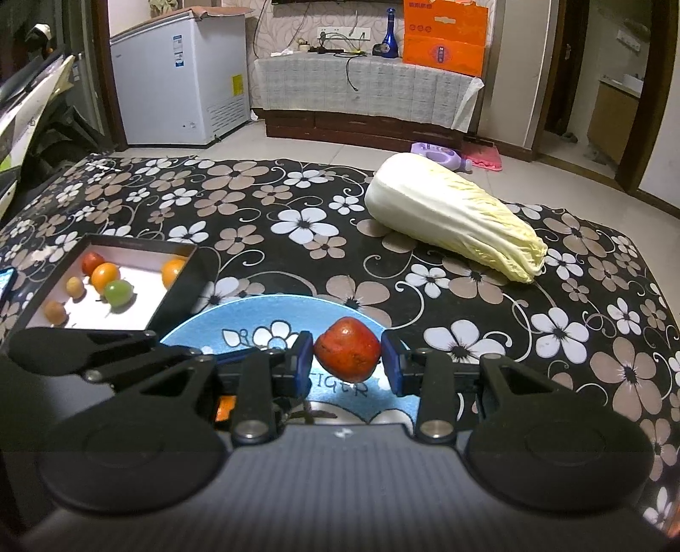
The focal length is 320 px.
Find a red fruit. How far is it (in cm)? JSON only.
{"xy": [347, 349], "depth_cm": 13.2}
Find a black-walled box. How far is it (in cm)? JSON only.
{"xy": [179, 293], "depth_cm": 23.6}
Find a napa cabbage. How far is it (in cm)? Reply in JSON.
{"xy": [455, 217], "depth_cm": 29.2}
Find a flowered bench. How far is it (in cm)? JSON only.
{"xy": [255, 204], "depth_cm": 39.7}
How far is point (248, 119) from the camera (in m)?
2.085
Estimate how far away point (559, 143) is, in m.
2.122
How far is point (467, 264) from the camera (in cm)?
32.0
